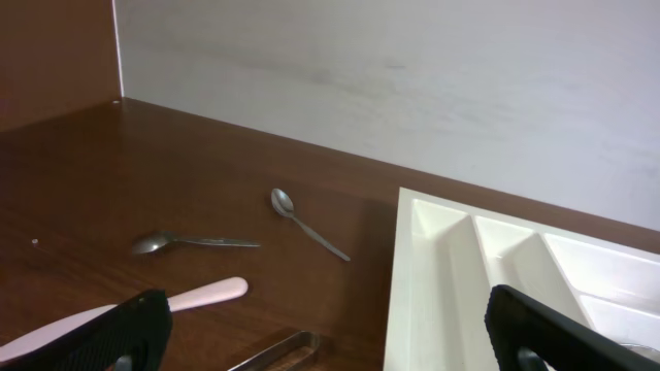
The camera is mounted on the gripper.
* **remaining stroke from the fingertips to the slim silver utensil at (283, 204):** 0.312 metres.
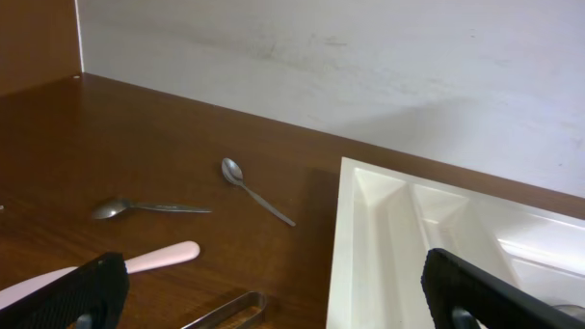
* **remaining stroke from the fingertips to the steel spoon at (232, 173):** 0.312 metres.
